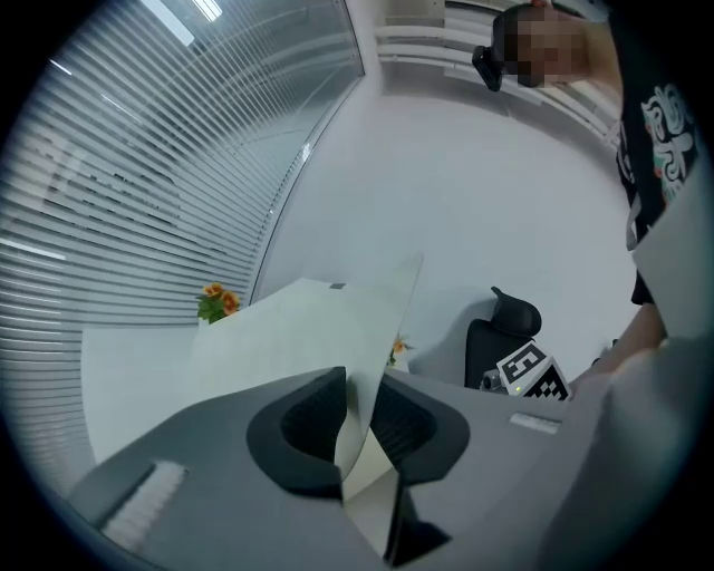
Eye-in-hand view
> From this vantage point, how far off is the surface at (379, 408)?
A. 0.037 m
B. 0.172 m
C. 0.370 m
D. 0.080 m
D. 0.080 m
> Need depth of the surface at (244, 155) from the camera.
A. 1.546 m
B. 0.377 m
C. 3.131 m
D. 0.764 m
B. 0.377 m
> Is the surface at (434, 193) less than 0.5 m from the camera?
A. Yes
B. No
B. No
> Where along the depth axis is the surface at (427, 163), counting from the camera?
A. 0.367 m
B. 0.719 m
B. 0.719 m
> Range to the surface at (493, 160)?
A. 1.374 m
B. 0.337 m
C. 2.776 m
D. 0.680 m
D. 0.680 m
